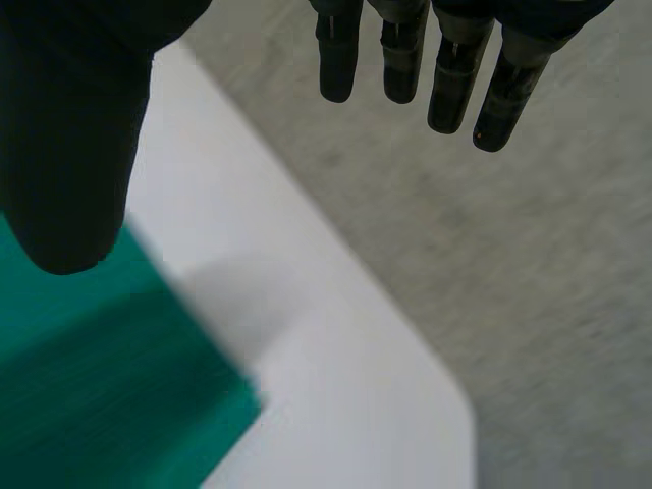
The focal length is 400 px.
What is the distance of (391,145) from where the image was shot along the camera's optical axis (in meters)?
0.590

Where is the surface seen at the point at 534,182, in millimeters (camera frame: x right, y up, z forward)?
(287, 79, 540)

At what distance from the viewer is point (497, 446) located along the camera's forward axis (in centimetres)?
64.5

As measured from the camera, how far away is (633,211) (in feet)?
1.676

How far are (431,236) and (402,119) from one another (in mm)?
177

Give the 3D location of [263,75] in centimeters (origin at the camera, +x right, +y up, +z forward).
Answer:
(-9.3, 26.0, 63.0)

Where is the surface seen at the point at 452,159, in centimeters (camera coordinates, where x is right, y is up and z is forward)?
(18.4, 11.6, 56.7)

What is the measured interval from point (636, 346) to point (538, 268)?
0.549 feet

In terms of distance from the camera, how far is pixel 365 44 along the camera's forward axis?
1.864 ft

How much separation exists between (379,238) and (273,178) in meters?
0.188

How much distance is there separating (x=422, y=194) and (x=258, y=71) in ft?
1.049

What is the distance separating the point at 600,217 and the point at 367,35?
1.317 ft

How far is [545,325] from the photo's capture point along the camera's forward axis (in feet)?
1.900

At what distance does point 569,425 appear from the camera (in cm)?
60.0

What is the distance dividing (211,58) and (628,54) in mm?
579

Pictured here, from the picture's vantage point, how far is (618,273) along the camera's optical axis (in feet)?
1.749

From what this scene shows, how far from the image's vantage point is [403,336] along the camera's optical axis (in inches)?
23.56

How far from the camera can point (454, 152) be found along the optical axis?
0.564m
